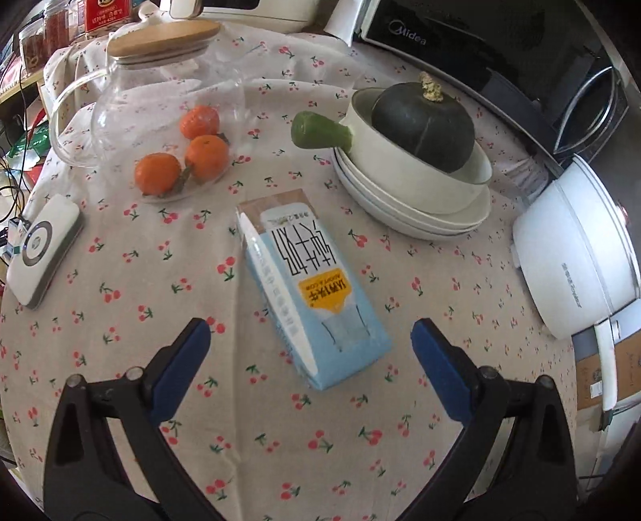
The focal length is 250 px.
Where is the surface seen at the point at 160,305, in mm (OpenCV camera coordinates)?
(-95, 34, 134)

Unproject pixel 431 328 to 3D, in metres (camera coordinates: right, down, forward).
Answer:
(0.053, 0.033, 0.095)

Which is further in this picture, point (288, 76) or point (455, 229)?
point (288, 76)

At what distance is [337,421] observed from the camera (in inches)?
5.04

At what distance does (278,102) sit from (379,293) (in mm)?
223

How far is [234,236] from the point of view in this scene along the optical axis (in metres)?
0.17

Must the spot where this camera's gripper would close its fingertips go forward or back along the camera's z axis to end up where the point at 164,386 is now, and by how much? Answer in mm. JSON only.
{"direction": "back", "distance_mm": 68}

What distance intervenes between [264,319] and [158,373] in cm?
8.8

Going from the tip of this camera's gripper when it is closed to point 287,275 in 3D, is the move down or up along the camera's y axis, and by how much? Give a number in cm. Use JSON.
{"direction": "up", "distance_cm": 2.3}

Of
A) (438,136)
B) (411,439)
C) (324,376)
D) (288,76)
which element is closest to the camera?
(324,376)

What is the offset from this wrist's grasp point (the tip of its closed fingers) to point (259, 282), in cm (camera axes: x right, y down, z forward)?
(-2.8, -1.7, 0.7)

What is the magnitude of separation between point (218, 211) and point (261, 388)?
0.427 feet

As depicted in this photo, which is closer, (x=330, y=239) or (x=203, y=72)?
(x=330, y=239)

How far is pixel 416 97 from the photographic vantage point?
16.2 centimetres

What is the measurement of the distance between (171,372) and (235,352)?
68mm

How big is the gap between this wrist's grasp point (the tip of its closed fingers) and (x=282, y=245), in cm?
4.2

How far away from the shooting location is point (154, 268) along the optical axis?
0.14m

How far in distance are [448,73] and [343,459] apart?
35.0cm

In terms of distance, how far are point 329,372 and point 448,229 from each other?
14.4 cm

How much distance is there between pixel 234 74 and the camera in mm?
198

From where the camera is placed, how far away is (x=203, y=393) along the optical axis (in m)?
0.12

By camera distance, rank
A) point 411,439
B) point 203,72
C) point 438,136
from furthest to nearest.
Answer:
1. point 203,72
2. point 438,136
3. point 411,439

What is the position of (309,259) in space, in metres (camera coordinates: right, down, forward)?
(0.000, 0.004, 0.136)

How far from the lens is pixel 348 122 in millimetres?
179

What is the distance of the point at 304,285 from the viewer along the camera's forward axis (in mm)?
127

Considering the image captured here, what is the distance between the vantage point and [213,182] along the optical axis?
19.0 cm

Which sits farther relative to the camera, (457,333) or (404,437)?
(457,333)
